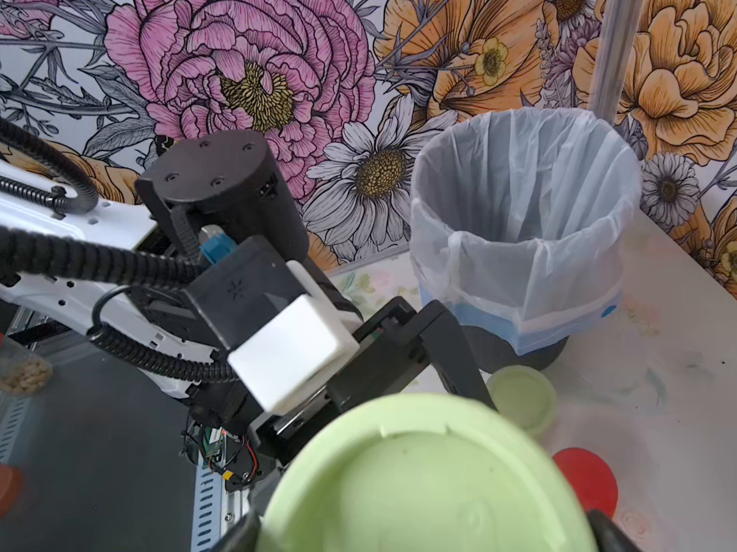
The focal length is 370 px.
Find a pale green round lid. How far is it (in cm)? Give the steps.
Position in the image: (425, 530)
Edges: (266, 513), (583, 513)
Size in the image = 583 - 266 = 317 px
Real size ≈ 7.0 cm
Depth = focal length · real size / size in the image = 370 · 7.0 / 317 = 8.2 cm
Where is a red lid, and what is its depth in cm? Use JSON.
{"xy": [592, 478], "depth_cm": 35.3}
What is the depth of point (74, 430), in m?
0.61
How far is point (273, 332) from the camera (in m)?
0.12
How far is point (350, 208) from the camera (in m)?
0.72
